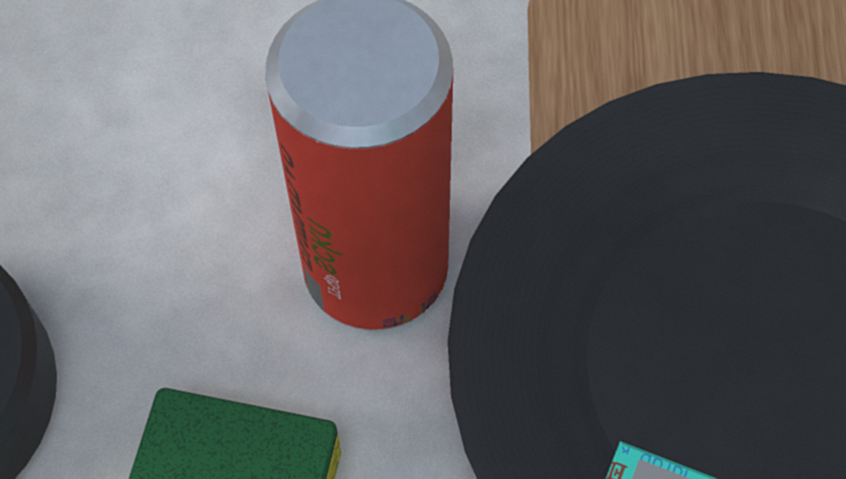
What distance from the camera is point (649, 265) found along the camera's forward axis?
0.492 m

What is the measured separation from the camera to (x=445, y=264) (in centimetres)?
47.6

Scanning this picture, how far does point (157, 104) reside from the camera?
1.740 ft

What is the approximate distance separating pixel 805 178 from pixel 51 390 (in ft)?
0.930

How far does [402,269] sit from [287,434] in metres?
0.065

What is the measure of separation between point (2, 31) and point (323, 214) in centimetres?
21.0

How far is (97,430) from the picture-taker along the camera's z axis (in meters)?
0.469

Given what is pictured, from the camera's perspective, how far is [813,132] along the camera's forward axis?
1.665 feet

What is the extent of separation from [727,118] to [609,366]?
10.9 cm

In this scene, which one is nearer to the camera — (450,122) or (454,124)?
(450,122)

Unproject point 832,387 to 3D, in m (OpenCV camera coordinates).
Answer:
(0.142, 0.051, 0.470)

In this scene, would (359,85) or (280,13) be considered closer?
(359,85)

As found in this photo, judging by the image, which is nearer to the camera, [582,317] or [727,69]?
[582,317]

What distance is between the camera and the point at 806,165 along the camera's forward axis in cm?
50.5

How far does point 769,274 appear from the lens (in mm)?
490

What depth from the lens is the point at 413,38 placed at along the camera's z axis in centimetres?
38.1

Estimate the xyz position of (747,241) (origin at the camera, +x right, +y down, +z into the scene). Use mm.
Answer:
(119, 1, 496)

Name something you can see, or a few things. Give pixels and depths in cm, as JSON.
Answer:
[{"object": "can", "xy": [366, 155], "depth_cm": 37.3}]
